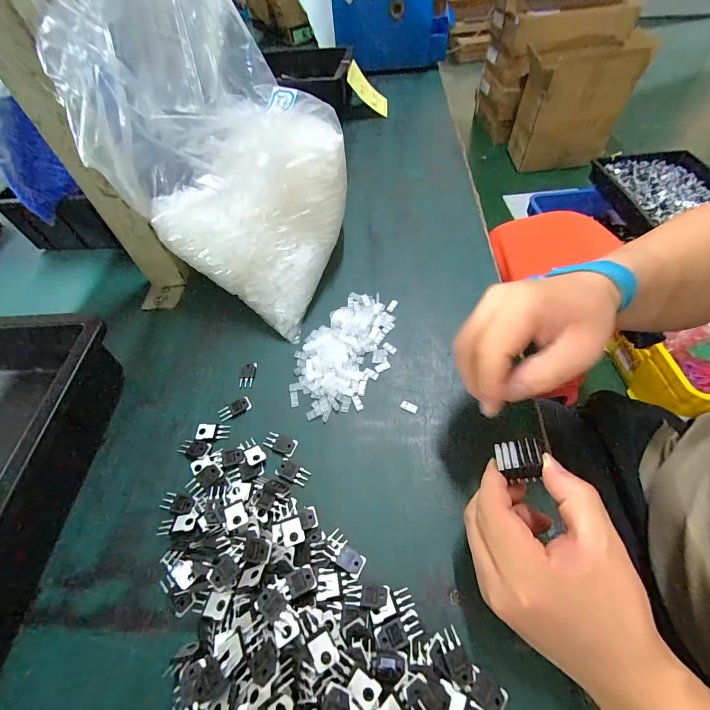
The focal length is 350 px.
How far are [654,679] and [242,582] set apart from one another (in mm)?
238

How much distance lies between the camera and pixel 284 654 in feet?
0.692

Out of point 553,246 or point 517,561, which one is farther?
point 553,246

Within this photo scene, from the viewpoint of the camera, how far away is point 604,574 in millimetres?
189

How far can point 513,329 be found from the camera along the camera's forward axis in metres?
0.222

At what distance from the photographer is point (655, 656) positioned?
181 mm

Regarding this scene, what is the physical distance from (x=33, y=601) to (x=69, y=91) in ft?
1.252

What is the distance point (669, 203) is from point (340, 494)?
171.0cm

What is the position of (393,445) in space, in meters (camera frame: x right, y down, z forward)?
(0.035, 0.082, 0.315)

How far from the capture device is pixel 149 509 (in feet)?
0.987

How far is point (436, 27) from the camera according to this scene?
0.915 m

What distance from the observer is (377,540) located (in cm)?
27.3

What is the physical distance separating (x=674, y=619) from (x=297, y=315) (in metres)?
0.431

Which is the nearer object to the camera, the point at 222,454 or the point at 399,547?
the point at 399,547

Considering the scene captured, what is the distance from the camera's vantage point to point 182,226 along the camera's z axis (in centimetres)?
37.0

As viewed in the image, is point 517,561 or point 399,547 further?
point 399,547

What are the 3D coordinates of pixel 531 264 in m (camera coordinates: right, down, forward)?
(0.490, -0.251, 0.965)

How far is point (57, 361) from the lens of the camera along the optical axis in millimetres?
387

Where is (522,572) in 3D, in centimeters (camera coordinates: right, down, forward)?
(9.1, 11.8, 18.8)

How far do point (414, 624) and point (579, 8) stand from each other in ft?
9.457

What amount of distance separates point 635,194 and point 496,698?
1725mm

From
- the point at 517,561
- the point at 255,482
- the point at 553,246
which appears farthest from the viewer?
the point at 553,246

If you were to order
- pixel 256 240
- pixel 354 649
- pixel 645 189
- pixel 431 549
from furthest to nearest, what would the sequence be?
pixel 645 189 → pixel 256 240 → pixel 431 549 → pixel 354 649
